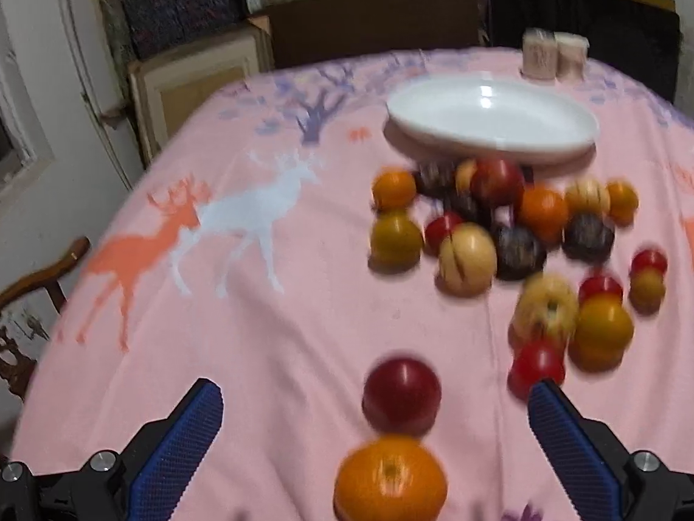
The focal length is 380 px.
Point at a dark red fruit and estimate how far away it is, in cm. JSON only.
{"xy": [403, 395], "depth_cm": 16.6}
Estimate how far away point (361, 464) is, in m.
0.136
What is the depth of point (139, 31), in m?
1.163
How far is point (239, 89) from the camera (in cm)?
66.4
